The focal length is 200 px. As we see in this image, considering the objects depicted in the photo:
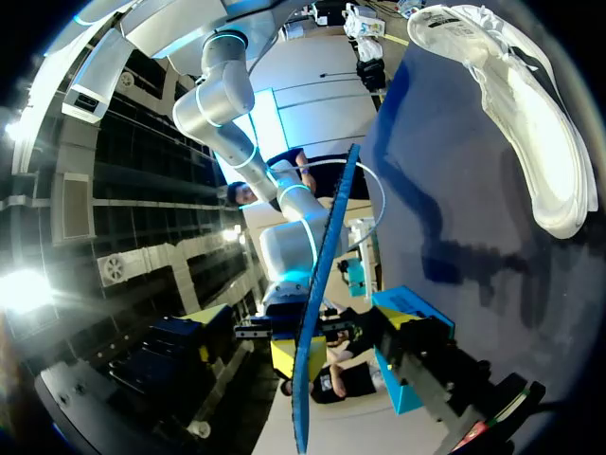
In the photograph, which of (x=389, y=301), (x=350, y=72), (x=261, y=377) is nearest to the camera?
(x=389, y=301)

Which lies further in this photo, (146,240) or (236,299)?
(236,299)

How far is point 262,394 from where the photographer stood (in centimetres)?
389.3

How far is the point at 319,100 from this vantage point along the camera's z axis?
1.51 metres

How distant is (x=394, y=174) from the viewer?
614 mm

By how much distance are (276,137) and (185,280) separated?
364.1 cm

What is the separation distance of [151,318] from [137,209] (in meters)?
2.04

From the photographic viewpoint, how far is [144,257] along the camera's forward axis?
9.292 feet

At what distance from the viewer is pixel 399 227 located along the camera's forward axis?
66.8cm

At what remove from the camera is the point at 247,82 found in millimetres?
346

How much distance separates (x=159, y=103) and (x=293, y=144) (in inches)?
152.30

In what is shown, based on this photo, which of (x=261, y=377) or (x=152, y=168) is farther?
(x=261, y=377)

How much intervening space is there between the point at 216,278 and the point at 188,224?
1531mm

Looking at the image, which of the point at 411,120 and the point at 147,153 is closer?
the point at 411,120

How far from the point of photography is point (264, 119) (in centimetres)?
144.0

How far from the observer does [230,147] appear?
0.46 metres

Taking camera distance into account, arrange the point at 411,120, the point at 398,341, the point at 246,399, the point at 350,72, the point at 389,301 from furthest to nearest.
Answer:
the point at 246,399
the point at 350,72
the point at 389,301
the point at 411,120
the point at 398,341

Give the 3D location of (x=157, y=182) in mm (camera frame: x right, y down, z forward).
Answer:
(-2946, -1021, 3247)

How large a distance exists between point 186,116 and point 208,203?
5140 millimetres

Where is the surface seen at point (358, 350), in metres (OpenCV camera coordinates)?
(0.571, 1.179, 1.698)

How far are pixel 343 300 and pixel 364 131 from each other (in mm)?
2144

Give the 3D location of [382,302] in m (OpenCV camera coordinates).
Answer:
(0.271, 0.237, 0.606)

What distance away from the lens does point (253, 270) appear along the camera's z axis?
19.414 ft
